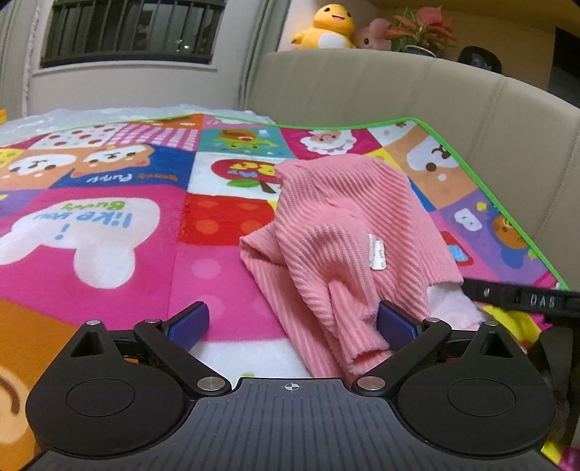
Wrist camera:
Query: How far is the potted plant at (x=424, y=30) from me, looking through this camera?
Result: ~22.6 in
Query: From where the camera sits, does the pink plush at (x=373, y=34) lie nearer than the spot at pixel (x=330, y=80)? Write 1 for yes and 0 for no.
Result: 0
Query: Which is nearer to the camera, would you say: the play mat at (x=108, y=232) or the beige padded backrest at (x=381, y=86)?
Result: the play mat
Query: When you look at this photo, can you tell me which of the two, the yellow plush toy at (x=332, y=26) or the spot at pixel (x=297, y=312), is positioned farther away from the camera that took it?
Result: the yellow plush toy at (x=332, y=26)
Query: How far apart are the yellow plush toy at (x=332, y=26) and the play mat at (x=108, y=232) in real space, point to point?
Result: ~51.6 in
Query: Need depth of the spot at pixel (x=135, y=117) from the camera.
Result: ~26.8 in
